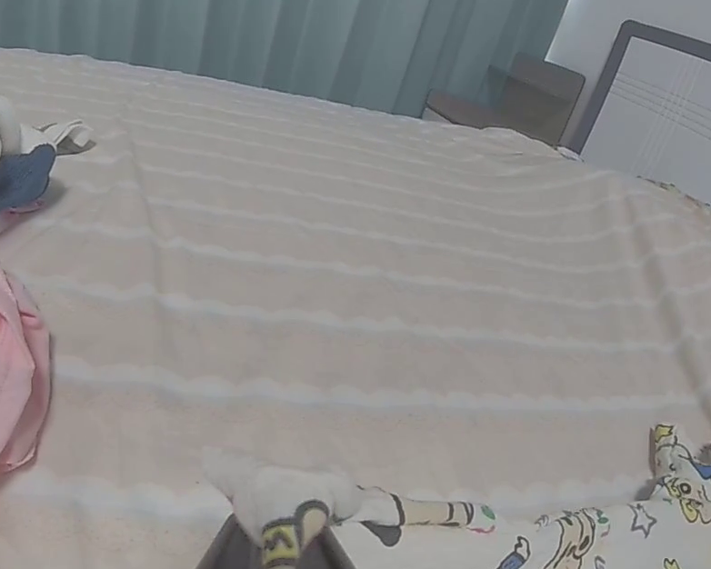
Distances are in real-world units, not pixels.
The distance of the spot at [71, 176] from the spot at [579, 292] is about 0.586 m.
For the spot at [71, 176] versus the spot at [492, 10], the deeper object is the spot at [492, 10].
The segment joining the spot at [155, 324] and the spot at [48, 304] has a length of 0.074 m.
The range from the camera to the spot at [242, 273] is 0.375 m.
